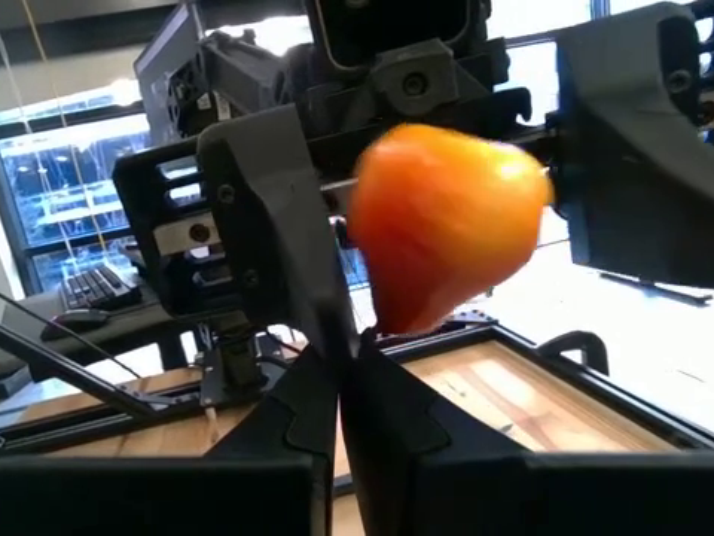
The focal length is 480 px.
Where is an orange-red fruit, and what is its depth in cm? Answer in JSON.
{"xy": [454, 188], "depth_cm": 8.2}
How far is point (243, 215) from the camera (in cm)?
13.2
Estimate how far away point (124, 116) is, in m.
3.24
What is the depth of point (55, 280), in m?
3.38
